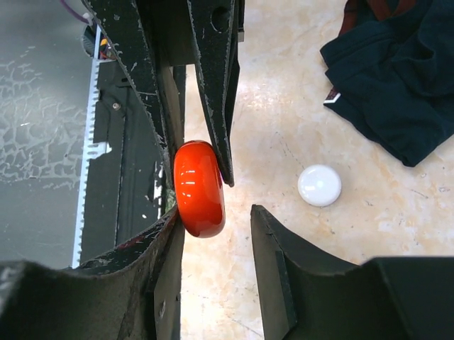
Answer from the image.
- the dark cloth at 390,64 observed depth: 30.8 centimetres.
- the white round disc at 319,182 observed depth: 31.9 centimetres.
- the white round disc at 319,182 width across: 4.7 centimetres.
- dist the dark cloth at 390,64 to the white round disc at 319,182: 15.4 centimetres.
